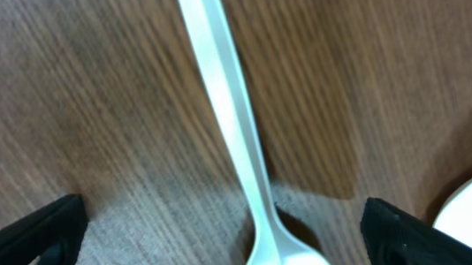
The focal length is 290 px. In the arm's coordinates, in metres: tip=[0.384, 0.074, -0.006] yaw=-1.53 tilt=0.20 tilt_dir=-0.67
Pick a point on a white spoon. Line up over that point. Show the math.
White spoon: at (279, 248)
Going straight down, the gripper lands at: (220, 203)
Gap right in the image ≈ 0.019 m
Gap up in the image ≈ -0.015 m
Image right, in the arm's axes = (cos(yaw), sin(yaw)) = (cos(-1.53), sin(-1.53)) = (0.041, -0.999)
Image up, in the arm's axes = (-sin(yaw), cos(yaw)) = (0.999, 0.041)
Move = gap right × image right + gap up × image up = 0.019 × (0.041, -0.999) + (-0.015) × (0.999, 0.041) = (-0.014, -0.020) m
Target = tip + move = (0.384, 0.074) + (-0.014, -0.020) = (0.370, 0.054) m
Distance to move = √((-0.014)² + (-0.020)²) = 0.024 m
Already lined up (within 0.02 m)? 0.024 ≥ 0.02, so no
